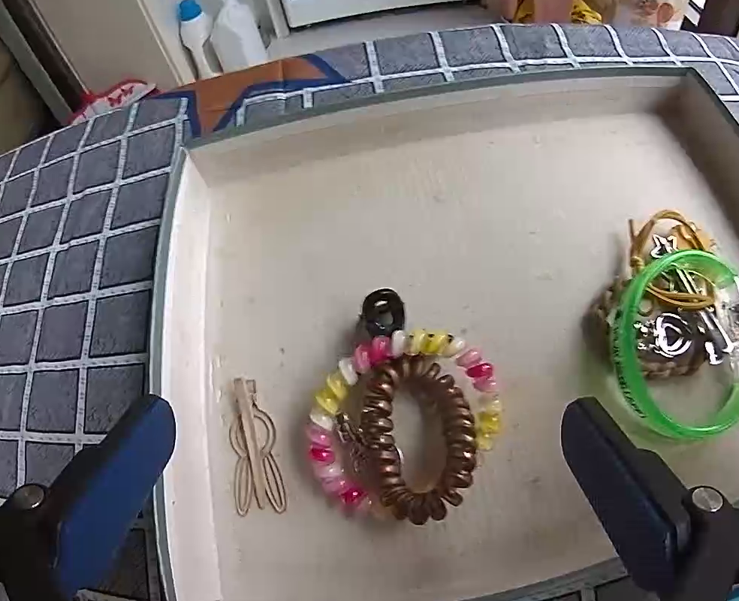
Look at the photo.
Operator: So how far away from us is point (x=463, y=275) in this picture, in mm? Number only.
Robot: 196
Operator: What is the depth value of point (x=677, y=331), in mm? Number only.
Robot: 161
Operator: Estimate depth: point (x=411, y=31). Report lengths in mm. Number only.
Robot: 1150
